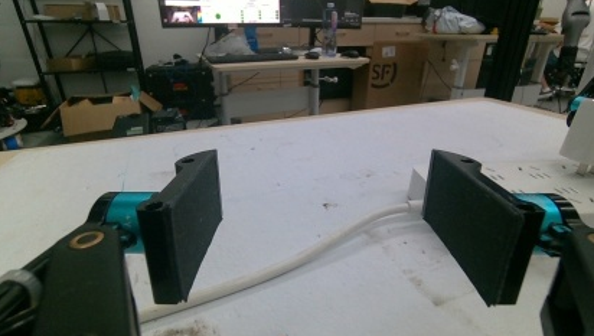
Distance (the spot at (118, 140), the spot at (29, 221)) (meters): 0.192
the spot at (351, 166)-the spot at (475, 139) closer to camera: spot at (351, 166)
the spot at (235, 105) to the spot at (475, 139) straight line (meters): 1.663
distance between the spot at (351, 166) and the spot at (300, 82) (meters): 2.297
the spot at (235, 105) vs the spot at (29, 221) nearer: spot at (29, 221)
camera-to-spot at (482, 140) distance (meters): 0.426
